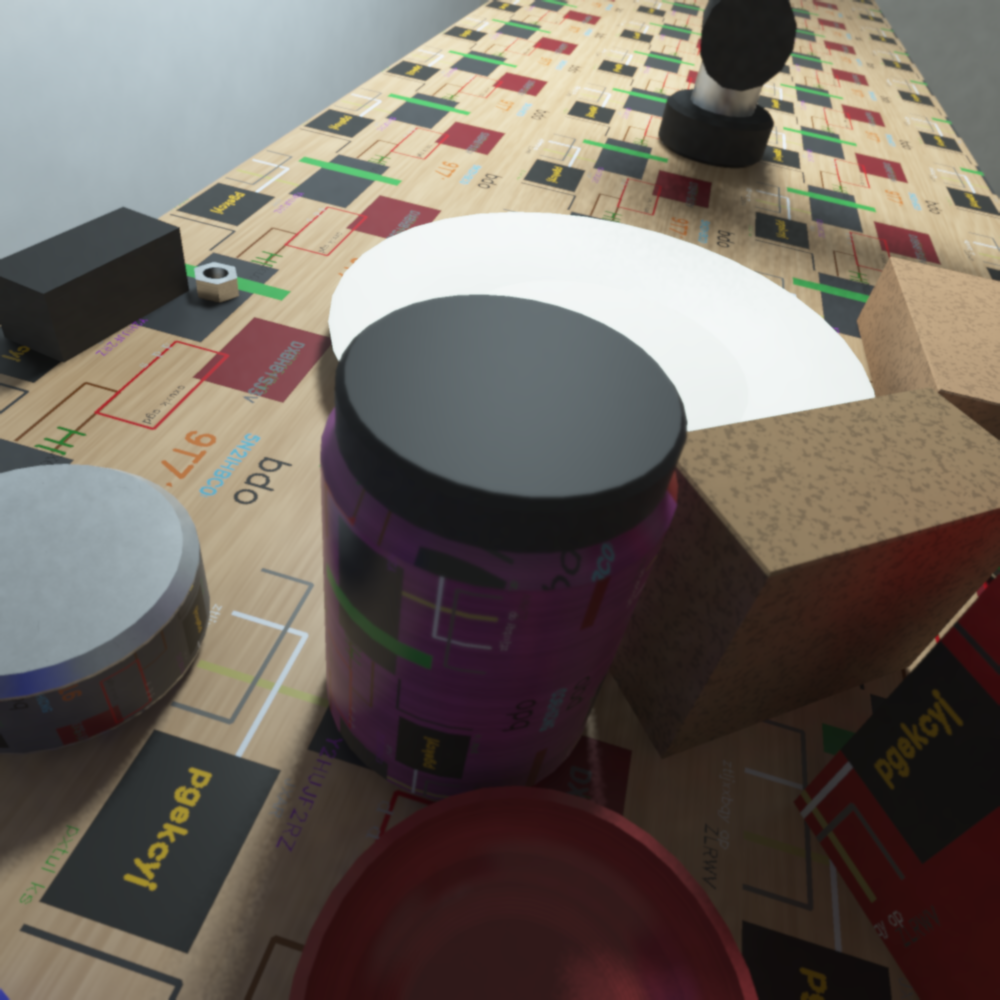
nearest pick (the block located at (x=90, y=282), the box located at (x=808, y=561)):
The box.
depth of the point at (x=361, y=533):
15.2 centimeters.
larger camera distance the jar located at (x=486, y=532) or the nut located at (x=216, y=282):
The nut.
the point at (x=632, y=705) depth estimate:
24.2 centimeters.
